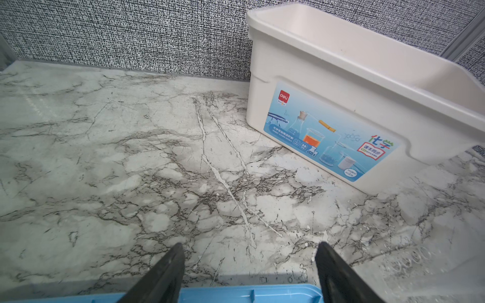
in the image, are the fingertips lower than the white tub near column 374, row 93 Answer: yes
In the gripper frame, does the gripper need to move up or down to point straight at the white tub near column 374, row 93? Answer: up
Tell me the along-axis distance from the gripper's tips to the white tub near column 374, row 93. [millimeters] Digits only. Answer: 141
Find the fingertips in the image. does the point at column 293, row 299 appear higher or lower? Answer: lower
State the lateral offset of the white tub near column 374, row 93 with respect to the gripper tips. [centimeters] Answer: 15 right
